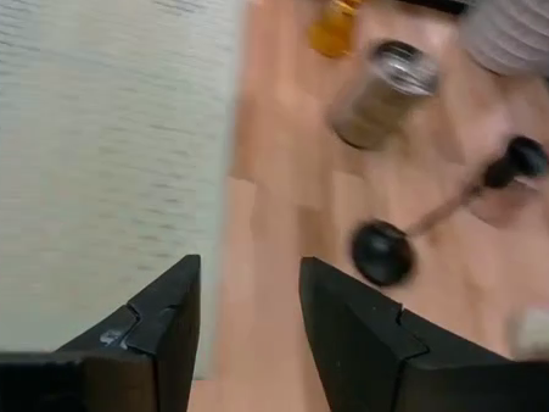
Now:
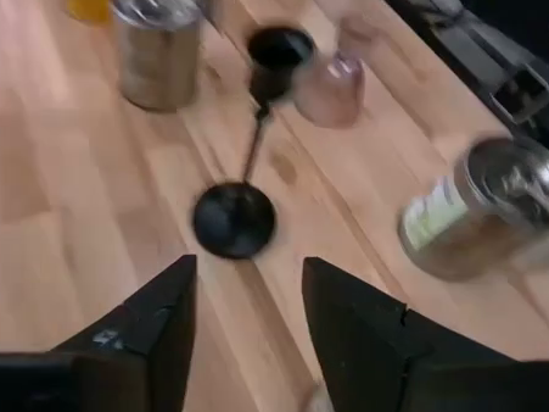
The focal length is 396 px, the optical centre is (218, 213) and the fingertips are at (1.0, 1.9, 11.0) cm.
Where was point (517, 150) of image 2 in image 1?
out of view
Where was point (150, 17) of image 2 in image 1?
[392, 78]
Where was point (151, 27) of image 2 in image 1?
[391, 85]
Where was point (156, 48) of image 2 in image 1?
[382, 100]
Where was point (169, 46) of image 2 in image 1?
[392, 104]
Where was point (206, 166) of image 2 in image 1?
[374, 204]
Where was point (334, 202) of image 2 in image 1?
[462, 277]
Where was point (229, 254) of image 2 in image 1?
[371, 277]
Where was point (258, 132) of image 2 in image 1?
[459, 204]
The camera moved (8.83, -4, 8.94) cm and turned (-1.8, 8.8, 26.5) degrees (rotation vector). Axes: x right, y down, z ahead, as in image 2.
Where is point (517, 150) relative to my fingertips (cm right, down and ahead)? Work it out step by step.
Same point in image 1: out of view, so can't triangulate
Estimated depth ≈ 27.3 cm
Right of the camera ≈ 21.0 cm
Down from the camera ≈ -4.4 cm
Offset = (right, down, depth) - fingertips = (21.0, -4.4, 27.3) - (1.0, 1.9, 11.0) = (20.0, -6.3, 16.3) cm
Between the fingers? no
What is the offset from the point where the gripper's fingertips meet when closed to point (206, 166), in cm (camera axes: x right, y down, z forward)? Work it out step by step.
Same point in image 1: (374, 204)
Lens distortion: small
Without the rotation = (374, 204) rotated by (1.8, -8.8, -26.5) degrees = (288, 140)
Shift in x = 288 - 206 = 82 px
Pixels from centre = 288 - 218 = 70 px
Depth = (focal length * move right - pixels from centre * move ahead) / shift = (396 * 8.83 - 70 * 8.94) / 82 = (3496.68 - 625.8) / 82 = 2870.88 / 82 = 35.0 cm
Right of the camera = (x - centre x) * depth / focal length = (206 - 218) * 35.0 / 396 = -1.1 cm
Down from the camera = (y - centre y) * depth / focal length = (166 - 213) * 35.0 / 396 = -4.2 cm
Offset = (right, down, depth) - fingertips = (-1.1, -4.2, 35.0) - (1.0, 1.9, 11.0) = (-2.1, -6.1, 24.0) cm
Between the fingers? no
